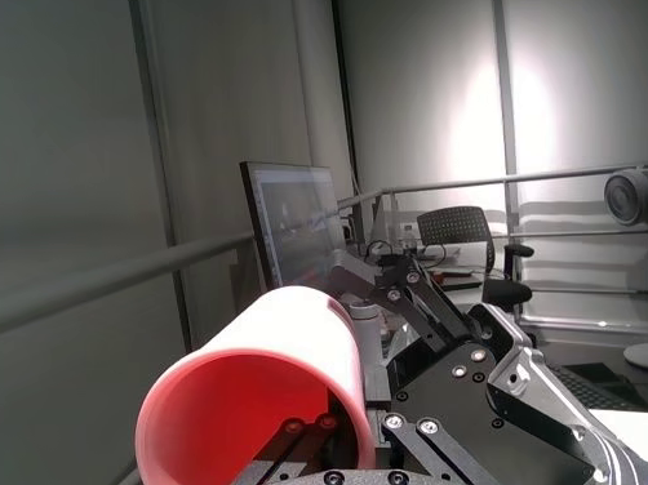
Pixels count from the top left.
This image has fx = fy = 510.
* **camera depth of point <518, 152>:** 291.9cm
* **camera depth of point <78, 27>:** 106.2cm
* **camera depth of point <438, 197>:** 318.5cm
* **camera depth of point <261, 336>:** 13.9cm
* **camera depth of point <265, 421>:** 19.9cm
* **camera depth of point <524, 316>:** 310.7cm
